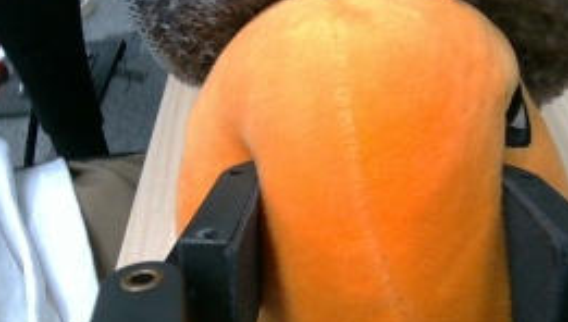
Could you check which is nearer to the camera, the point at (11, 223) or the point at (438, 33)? point at (438, 33)
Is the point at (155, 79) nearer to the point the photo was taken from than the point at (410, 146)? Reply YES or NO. NO
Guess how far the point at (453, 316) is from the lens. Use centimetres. 7.4
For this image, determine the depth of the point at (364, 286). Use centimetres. 7.4
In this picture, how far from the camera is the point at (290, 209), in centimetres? 8.1
